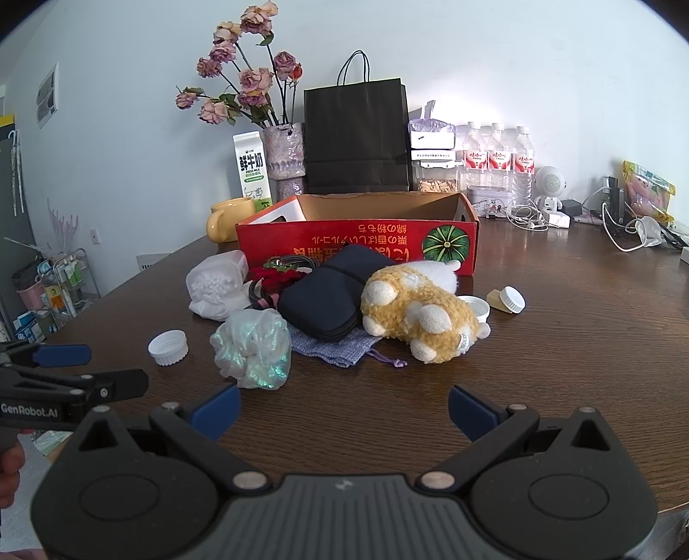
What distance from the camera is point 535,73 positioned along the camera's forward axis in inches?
21.36

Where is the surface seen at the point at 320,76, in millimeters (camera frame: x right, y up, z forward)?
(-69, 651, 715)

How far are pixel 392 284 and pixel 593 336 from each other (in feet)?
0.715

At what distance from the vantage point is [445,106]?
2.212 ft

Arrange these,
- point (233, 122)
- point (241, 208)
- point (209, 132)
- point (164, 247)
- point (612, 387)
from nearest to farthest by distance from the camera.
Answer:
point (612, 387) < point (241, 208) < point (233, 122) < point (209, 132) < point (164, 247)

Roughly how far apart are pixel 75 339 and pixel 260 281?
0.297 meters

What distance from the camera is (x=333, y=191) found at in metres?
0.772

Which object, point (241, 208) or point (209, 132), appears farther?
point (209, 132)

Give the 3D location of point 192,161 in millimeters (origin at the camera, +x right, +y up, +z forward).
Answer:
(-547, 532, 961)

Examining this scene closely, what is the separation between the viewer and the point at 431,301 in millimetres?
233

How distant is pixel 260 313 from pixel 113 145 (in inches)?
57.03

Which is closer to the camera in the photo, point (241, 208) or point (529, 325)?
point (529, 325)

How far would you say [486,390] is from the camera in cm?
21.7

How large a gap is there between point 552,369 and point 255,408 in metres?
0.241

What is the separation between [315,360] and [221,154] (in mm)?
943

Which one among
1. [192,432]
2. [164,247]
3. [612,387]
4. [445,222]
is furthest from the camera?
[164,247]

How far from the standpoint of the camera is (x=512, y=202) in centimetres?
63.8

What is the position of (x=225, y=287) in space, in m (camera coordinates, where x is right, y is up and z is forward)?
(-0.143, 0.027, 0.363)

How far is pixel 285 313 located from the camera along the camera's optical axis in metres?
0.286

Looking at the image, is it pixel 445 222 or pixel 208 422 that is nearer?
pixel 208 422

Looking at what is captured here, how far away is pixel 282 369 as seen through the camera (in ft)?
0.790

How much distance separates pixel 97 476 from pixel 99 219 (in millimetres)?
1793

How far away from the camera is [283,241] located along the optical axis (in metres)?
0.424
